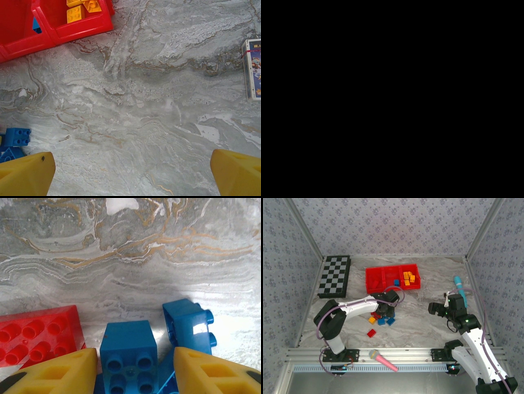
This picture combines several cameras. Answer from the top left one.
- How far does the small printed box at (253,69) sit to either side of the jaws?
- Right 6.5 in
- Estimate the distance between the camera and the small printed box at (253,69).
- 8.4 in
- How far should the fingers shift up or down, in the wrist frame, to be in line with the small printed box at (253,69)?
- Up 0.6 in
